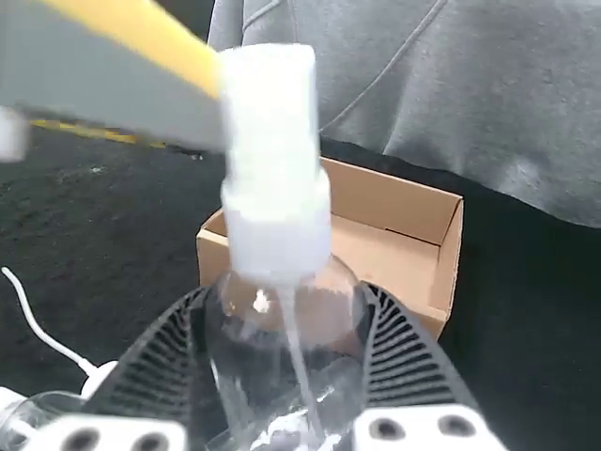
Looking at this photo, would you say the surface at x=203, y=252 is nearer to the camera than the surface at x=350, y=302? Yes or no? No.
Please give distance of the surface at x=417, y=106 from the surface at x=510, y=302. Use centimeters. 24 cm.
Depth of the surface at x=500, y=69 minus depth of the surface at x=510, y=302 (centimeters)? 8 cm.
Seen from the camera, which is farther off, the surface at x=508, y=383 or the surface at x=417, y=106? The surface at x=417, y=106.
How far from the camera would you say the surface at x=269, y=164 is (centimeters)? 9 cm.
